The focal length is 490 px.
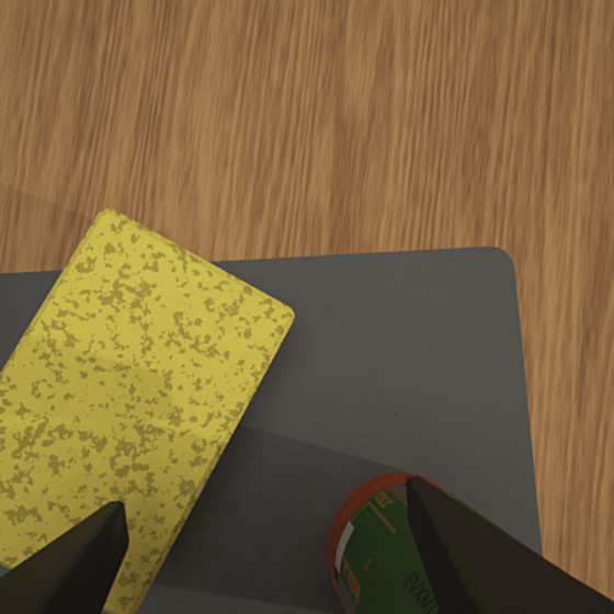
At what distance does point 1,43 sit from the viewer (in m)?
0.182

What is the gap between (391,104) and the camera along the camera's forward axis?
207mm

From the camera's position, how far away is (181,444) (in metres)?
0.146

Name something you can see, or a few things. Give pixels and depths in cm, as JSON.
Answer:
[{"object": "sponge", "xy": [127, 395], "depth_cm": 14.4}]

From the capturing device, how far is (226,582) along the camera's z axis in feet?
0.607

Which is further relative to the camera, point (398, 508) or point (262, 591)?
point (262, 591)

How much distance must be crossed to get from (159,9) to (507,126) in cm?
15.2

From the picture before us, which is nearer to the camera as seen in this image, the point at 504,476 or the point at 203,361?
the point at 203,361

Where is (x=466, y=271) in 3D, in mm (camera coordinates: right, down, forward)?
(68, -15, 208)

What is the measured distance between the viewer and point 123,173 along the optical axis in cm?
18.7

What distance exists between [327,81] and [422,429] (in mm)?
148

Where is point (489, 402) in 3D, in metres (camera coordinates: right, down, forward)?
(0.077, 0.040, 0.207)

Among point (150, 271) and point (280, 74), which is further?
point (280, 74)

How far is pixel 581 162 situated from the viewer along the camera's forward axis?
0.221 meters

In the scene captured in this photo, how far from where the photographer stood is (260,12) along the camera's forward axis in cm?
19.9

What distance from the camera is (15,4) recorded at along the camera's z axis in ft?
0.603

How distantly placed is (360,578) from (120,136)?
177 millimetres

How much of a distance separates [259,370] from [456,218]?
4.45 inches
